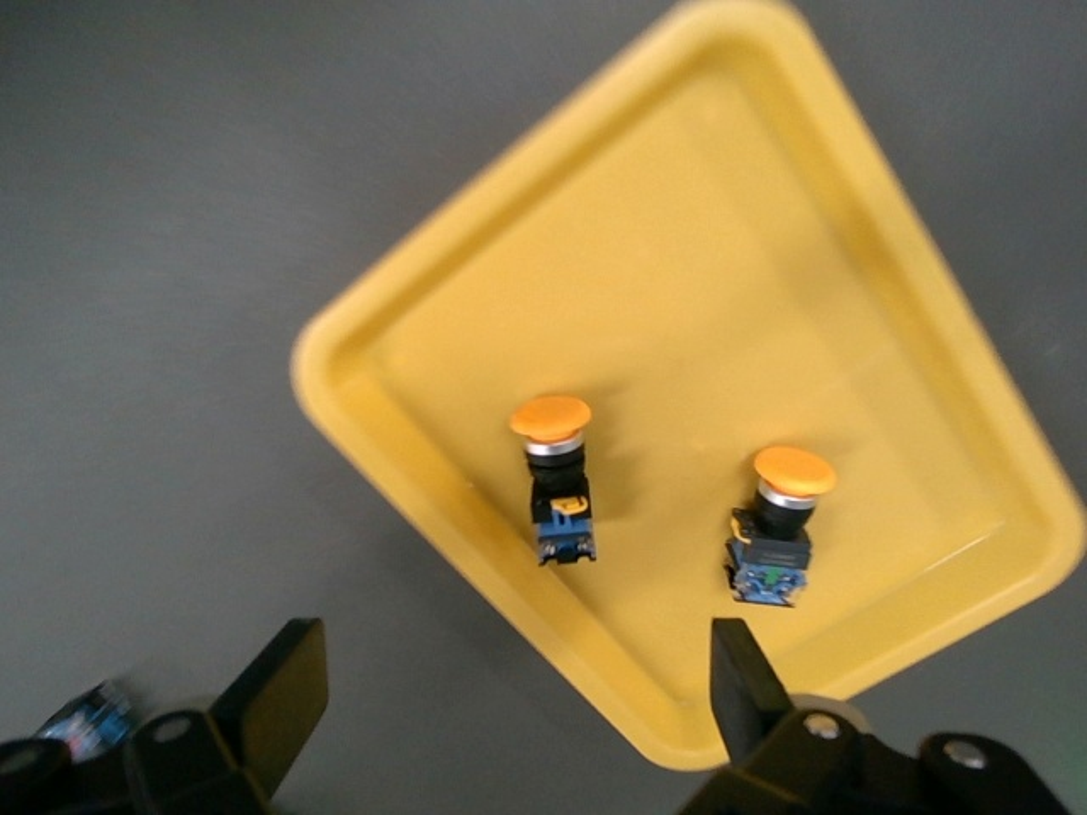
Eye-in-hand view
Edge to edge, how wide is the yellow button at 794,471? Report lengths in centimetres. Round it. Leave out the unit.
4

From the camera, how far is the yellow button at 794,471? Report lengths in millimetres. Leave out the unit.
316

